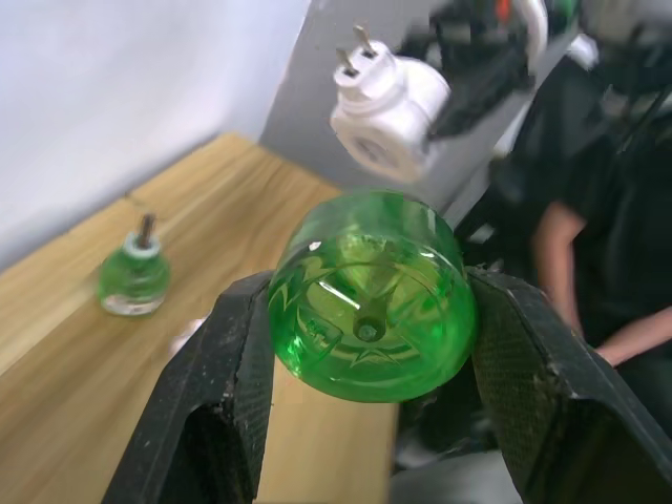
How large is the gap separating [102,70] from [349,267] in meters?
0.32

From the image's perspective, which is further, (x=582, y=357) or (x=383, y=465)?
(x=383, y=465)

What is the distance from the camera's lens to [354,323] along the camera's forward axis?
0.09 m

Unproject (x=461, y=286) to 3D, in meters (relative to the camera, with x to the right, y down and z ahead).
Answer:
(0.025, 0.007, 0.082)

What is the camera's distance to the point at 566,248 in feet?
2.83

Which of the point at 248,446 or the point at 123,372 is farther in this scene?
the point at 123,372

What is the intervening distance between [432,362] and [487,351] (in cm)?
1.3

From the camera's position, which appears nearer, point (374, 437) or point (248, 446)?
point (248, 446)

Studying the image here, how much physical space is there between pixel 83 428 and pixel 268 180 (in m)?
0.35

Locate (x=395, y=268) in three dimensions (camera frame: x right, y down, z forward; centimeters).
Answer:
(1.2, 0.4, 8.3)

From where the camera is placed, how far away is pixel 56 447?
0.21 metres

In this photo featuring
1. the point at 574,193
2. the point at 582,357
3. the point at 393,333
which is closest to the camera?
the point at 582,357

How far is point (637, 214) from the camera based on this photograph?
2.611ft

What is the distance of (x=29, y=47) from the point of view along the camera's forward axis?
0.789 ft

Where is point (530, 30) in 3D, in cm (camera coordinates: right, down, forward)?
(9.5, -10.5, 19.5)

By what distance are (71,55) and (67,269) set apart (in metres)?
0.14

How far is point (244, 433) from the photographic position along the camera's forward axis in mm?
64

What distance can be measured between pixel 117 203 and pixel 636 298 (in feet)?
3.15

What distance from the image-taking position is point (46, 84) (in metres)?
0.27

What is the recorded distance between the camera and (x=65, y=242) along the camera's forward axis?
0.31m

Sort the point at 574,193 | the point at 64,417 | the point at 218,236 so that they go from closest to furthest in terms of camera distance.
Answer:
the point at 64,417
the point at 218,236
the point at 574,193

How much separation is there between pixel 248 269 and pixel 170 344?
4.16 inches

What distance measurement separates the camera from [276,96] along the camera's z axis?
0.75 meters
